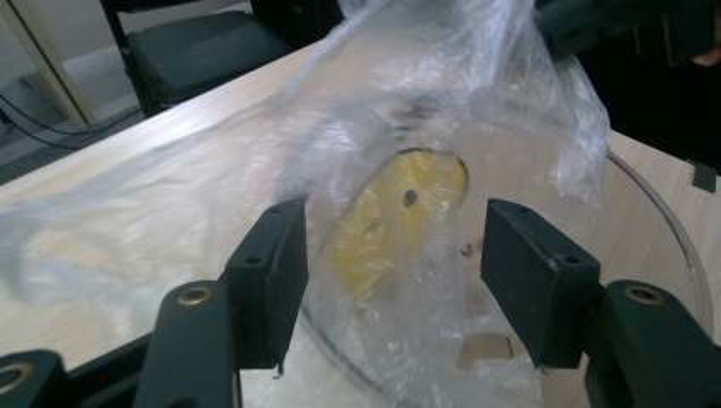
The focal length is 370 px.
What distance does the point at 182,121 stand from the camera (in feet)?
1.377

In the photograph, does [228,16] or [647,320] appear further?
[228,16]

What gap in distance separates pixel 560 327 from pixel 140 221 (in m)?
0.347

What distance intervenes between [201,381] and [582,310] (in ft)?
0.223

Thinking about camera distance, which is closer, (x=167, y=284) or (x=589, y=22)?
(x=589, y=22)

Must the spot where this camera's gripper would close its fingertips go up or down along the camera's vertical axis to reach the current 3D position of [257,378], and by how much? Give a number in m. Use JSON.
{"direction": "down", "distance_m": 0.110}

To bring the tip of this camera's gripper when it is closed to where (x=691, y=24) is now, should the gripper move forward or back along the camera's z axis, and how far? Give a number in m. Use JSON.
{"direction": "forward", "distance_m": 0.046}

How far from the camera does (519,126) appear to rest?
0.574 feet

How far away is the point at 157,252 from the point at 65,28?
1.300 meters

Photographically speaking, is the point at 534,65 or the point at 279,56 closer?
the point at 534,65

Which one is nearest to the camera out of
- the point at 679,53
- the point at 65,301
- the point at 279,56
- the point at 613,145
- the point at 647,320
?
the point at 647,320

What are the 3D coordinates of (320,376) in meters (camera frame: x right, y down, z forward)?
(-0.028, 0.118, 0.253)

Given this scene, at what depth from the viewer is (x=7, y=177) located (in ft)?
3.860

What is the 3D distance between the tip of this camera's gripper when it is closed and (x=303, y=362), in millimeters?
184

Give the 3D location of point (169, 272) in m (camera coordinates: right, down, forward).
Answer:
(-0.154, 0.055, 0.296)

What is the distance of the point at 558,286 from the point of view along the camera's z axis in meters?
0.070

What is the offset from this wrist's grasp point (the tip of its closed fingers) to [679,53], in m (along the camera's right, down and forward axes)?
(0.136, -0.077, 0.054)

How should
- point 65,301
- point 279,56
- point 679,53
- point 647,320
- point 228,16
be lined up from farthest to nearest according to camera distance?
point 228,16
point 279,56
point 65,301
point 679,53
point 647,320

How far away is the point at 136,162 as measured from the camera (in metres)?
0.374

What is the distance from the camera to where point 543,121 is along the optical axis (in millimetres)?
175

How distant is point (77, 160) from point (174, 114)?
4.25 inches

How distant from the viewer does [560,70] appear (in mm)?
178

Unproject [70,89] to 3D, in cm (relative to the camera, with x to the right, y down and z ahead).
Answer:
(-100.3, -39.8, 126.4)

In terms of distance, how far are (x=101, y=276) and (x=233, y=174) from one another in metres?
0.141

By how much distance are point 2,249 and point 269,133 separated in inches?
9.84

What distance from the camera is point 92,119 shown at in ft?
4.479

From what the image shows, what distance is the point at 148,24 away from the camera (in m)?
1.154
